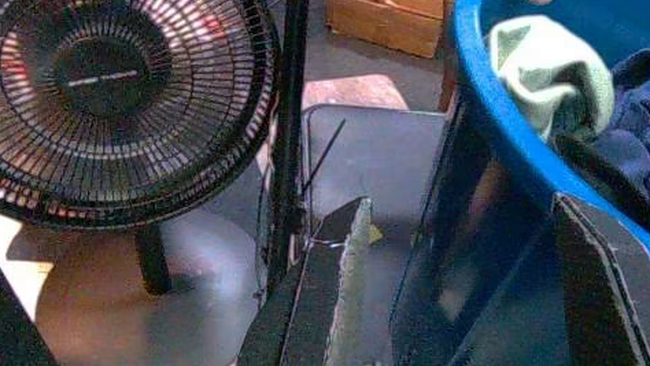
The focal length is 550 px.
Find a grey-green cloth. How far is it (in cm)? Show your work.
Position in the image: (554, 74)
Edges: (514, 19), (595, 134)
Size in the image = sqrt((595 - 514)^2 + (134 - 19)^2) = 141 px
Actual size: about 7.5 cm
Depth = focal length * actual size / size in the image = 550 * 7.5 / 141 = 29.3 cm
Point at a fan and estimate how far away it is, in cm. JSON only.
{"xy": [115, 44], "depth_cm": 52.8}
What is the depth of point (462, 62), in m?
0.231
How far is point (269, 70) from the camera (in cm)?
56.3
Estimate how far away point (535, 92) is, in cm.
28.1
